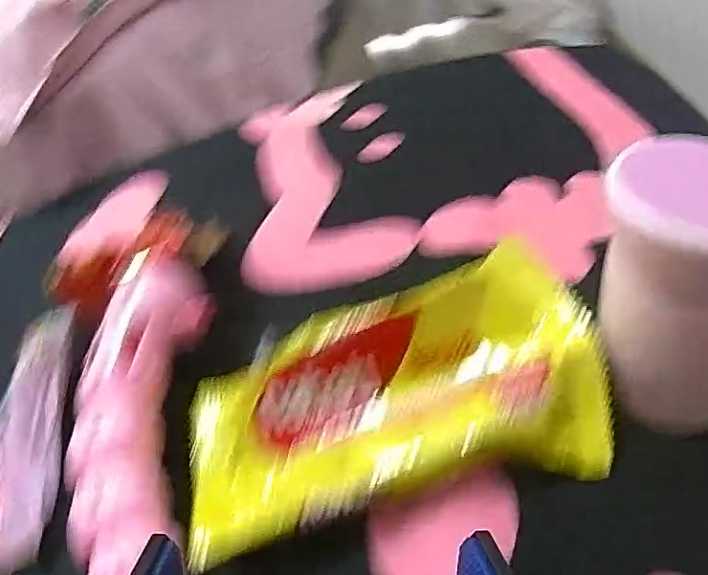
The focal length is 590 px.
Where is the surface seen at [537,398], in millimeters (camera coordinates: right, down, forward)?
(48, 27, 146)

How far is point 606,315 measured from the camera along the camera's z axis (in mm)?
157

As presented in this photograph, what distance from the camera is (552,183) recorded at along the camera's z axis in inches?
9.74

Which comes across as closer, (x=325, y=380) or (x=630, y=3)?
(x=325, y=380)

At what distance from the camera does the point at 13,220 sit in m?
0.42

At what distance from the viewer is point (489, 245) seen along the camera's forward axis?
227 millimetres

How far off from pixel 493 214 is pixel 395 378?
4.00 inches

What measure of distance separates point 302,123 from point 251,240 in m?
0.12

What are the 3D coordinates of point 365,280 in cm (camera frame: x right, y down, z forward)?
(0.5, -0.3, 23.1)

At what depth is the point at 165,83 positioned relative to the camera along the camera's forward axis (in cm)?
49.3

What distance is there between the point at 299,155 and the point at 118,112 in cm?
21.5

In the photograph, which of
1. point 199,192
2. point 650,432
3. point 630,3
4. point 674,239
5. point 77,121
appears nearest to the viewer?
point 674,239

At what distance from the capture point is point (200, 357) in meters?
0.22

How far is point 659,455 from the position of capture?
14.2 centimetres

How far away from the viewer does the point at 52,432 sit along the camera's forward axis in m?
0.20

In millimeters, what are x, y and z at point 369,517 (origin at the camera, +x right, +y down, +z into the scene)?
(5, 62, 152)

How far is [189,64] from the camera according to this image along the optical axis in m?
0.53

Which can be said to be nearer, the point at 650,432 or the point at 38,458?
the point at 650,432

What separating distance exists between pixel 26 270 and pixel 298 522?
291 millimetres

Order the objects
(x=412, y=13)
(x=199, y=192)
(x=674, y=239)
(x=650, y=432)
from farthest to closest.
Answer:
(x=412, y=13) → (x=199, y=192) → (x=650, y=432) → (x=674, y=239)

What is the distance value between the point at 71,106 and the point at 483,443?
16.87 inches

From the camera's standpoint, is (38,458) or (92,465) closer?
(92,465)

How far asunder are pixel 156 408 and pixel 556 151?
0.686 ft
